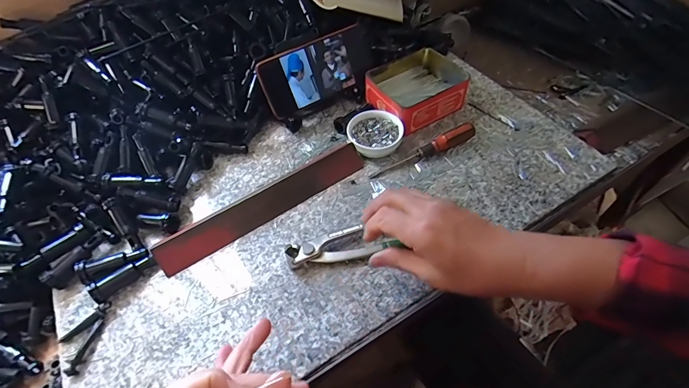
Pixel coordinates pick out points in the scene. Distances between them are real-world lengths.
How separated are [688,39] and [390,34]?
18.00 inches

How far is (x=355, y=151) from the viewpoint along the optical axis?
459 millimetres

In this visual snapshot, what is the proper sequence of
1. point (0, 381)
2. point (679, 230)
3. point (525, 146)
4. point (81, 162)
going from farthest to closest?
point (679, 230) > point (525, 146) > point (81, 162) > point (0, 381)

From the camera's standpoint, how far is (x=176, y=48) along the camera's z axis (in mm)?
508

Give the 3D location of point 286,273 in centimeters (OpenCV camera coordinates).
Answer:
(-6.2, 8.5, 37.6)

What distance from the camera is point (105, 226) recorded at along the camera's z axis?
40.3 cm

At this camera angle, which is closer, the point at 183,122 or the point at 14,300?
the point at 14,300

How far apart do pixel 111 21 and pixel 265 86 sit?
23.8cm

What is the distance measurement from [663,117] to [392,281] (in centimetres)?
44.2

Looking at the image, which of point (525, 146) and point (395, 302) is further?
point (525, 146)

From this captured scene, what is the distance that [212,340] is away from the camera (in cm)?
33.7

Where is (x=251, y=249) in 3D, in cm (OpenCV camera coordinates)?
(-10.4, 6.3, 39.5)

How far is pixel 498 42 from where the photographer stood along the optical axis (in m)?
0.663

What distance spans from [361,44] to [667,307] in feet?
1.494

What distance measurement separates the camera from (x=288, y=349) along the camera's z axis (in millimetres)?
330

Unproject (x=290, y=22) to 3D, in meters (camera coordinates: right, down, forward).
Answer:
(-0.080, -0.255, 0.522)

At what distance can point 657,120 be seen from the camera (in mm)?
480

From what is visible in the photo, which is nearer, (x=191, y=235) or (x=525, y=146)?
(x=191, y=235)

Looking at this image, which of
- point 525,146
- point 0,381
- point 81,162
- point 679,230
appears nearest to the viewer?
point 0,381

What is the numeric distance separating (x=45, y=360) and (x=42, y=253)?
110 mm

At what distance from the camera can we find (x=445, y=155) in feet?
1.542

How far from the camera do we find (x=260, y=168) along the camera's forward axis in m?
0.470

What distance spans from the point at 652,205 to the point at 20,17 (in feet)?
5.976
